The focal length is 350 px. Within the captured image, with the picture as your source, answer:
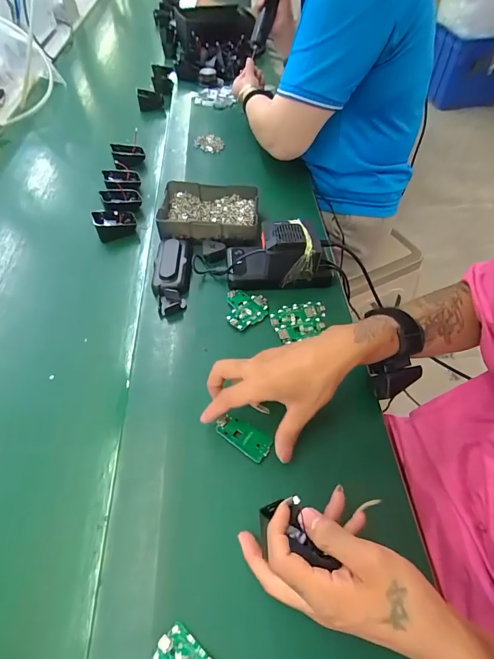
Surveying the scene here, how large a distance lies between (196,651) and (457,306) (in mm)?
414

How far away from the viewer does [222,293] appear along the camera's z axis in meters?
0.522

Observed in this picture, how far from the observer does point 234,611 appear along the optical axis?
305 mm

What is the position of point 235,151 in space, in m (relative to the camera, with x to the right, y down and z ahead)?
(-0.027, -0.405, 0.792)

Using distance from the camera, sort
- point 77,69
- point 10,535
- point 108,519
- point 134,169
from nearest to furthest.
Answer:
point 108,519 → point 10,535 → point 134,169 → point 77,69

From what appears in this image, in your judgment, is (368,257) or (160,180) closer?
(160,180)

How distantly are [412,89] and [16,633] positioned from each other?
42.00 inches

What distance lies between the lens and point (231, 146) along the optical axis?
0.809 m

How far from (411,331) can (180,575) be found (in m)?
0.331

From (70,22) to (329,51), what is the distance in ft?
4.718

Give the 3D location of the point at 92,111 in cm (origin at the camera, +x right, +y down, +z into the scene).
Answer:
(-45.9, -64.7, 103.7)

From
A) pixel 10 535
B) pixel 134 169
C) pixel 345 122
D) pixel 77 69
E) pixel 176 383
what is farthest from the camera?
pixel 77 69

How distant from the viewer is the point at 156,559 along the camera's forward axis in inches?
12.57

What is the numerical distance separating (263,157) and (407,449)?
63.7 centimetres

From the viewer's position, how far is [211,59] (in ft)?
3.375

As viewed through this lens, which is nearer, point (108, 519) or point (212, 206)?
point (108, 519)

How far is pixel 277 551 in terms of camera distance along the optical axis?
0.829 ft

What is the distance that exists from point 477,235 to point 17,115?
6.504 ft

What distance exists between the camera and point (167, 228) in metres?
0.549

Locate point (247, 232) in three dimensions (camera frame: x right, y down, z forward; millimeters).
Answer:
(0, -154, 553)

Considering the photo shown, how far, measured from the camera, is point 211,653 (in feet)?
0.915

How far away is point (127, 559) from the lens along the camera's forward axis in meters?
0.316

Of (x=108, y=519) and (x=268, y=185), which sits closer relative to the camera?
(x=108, y=519)
